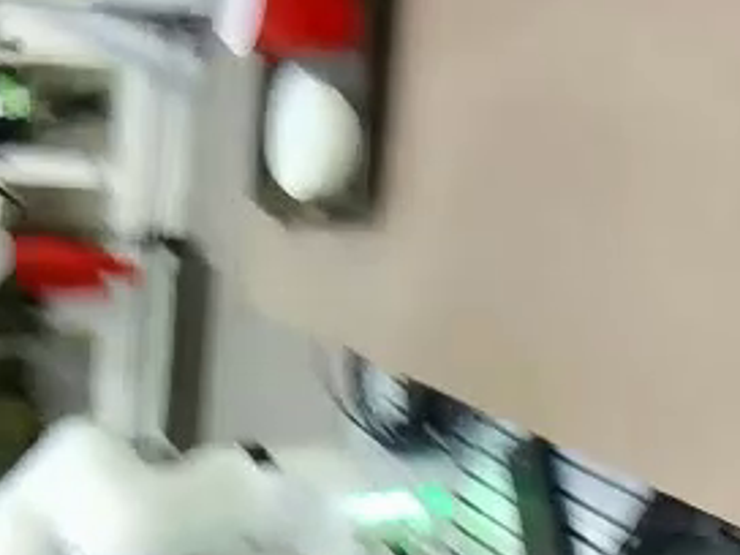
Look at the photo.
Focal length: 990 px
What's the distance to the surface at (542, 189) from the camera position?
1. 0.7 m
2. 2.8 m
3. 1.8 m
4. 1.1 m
1.
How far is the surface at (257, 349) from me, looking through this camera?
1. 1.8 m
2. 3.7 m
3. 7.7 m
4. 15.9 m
2.
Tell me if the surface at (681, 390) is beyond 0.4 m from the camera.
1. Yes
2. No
1.
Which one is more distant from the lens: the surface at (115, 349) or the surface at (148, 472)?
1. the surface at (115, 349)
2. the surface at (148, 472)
1.
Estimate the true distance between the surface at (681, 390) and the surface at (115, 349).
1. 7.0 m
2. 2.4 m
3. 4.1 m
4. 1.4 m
3.
